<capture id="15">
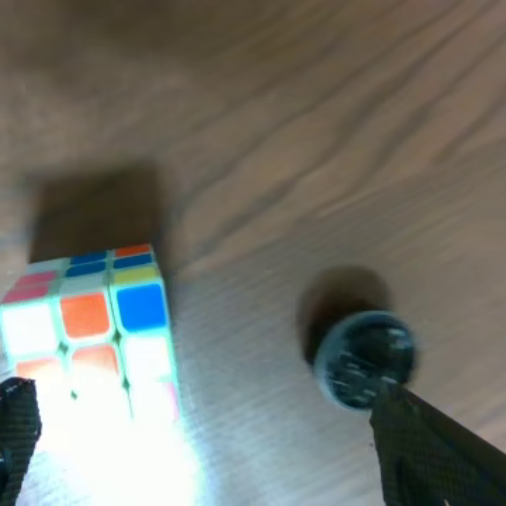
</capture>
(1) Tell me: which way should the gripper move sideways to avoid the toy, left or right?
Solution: right
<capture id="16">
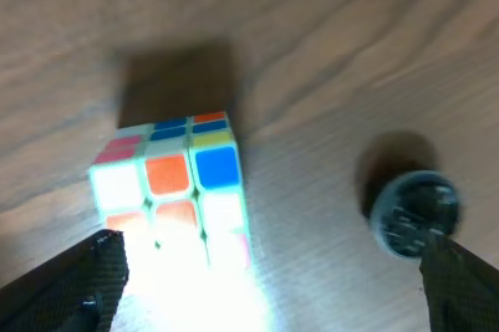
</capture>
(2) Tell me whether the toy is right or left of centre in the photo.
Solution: left
